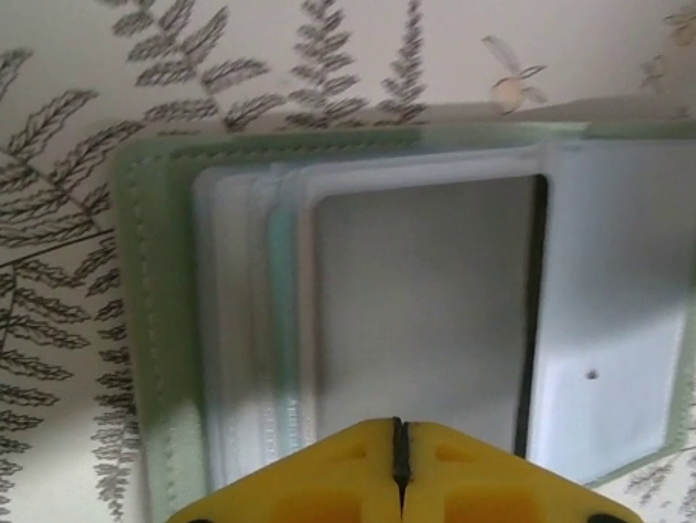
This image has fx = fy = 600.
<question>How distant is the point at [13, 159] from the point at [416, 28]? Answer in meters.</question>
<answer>0.074 m</answer>
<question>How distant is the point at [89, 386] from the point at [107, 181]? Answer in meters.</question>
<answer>0.035 m</answer>
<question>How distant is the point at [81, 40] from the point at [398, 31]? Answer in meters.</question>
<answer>0.055 m</answer>
